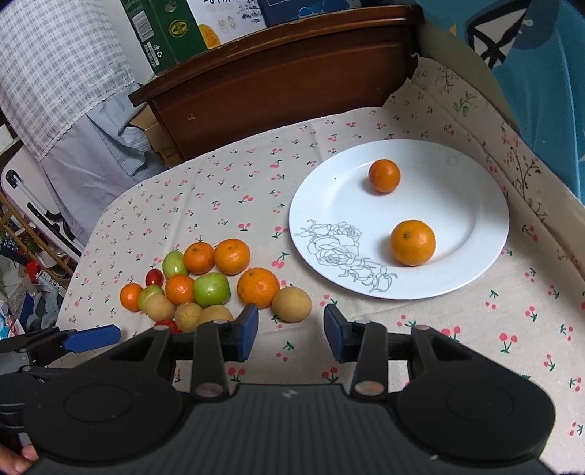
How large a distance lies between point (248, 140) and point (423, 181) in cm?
27.7

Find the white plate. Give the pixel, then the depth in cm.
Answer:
(475, 255), 16.6 cm

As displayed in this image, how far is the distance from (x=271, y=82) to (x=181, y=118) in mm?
175

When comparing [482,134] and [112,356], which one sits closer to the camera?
[112,356]

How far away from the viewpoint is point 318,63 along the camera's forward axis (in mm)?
332

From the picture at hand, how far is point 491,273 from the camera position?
0.16 meters

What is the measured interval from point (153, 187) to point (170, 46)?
0.790 feet

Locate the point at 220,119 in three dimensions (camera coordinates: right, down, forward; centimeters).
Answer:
(-11.6, -21.5, 41.9)

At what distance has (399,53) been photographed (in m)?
0.30

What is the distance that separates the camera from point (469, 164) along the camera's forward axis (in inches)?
8.75

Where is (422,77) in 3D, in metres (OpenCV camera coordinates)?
(0.184, -0.232, 0.289)

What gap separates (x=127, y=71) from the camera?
0.56 metres

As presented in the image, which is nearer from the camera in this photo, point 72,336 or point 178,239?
point 72,336

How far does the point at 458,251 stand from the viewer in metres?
0.18

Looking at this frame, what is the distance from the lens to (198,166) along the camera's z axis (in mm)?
409

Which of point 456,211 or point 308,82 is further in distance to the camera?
point 308,82

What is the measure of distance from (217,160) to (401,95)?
0.973 ft

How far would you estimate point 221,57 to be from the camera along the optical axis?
32.0 centimetres
